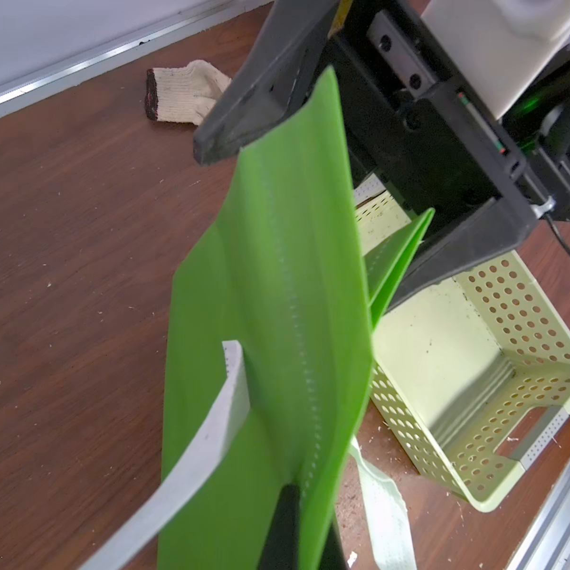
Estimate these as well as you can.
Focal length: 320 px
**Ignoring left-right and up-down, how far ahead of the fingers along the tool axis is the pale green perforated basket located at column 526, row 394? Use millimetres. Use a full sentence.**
Counting only the direction the gripper points, the pale green perforated basket located at column 526, row 394 is ahead of the jaw tips by 228 millimetres.

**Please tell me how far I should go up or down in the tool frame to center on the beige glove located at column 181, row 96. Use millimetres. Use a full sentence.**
For the arm to point straight at the beige glove located at column 181, row 96, its up/down shift in the gripper's frame is 125 millimetres up.

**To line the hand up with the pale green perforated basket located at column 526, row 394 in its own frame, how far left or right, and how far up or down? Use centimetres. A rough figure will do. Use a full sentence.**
To center the pale green perforated basket located at column 526, row 394 on the tool axis, the gripper moves 28 centimetres to the right and 17 centimetres down.

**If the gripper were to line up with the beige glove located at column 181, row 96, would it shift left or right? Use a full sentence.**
Relative to my fingers, the beige glove located at column 181, row 96 is on my left.

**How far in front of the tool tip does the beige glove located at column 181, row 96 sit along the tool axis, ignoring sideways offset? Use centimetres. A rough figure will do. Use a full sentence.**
To be level with the beige glove located at column 181, row 96, the gripper must still advance 38 centimetres.

